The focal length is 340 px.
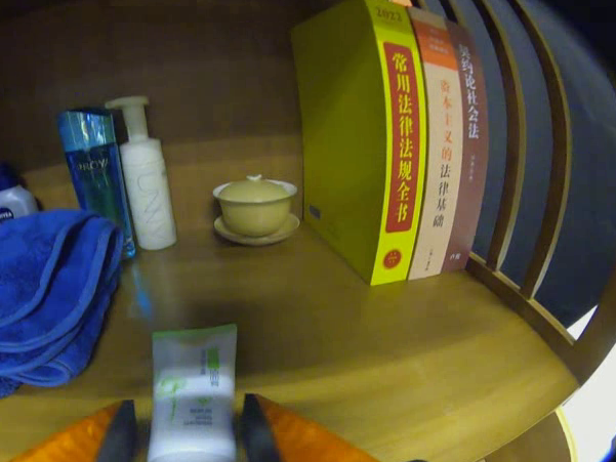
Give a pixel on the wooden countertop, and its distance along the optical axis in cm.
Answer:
(396, 351), 20.5 cm

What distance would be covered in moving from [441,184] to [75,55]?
38.8cm

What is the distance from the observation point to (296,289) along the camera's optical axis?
10.67 inches

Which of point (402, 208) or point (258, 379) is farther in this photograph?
point (402, 208)

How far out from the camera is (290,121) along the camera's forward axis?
371mm

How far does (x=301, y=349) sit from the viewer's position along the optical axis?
202mm

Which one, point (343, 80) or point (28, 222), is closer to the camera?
point (28, 222)

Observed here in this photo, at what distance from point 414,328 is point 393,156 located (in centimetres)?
14.0

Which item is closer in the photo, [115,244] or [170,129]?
[115,244]

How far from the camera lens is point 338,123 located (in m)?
0.293

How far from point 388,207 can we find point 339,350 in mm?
126

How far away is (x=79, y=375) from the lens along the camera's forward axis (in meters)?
0.152

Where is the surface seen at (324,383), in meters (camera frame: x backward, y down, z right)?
(-0.176, 0.098, 0.015)

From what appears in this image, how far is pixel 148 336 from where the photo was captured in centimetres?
19.9

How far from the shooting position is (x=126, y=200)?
298 millimetres

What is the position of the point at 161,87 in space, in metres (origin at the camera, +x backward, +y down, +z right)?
(-0.307, -0.184, -0.140)

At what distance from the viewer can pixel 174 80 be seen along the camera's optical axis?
1.015ft

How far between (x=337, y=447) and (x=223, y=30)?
41.1 centimetres
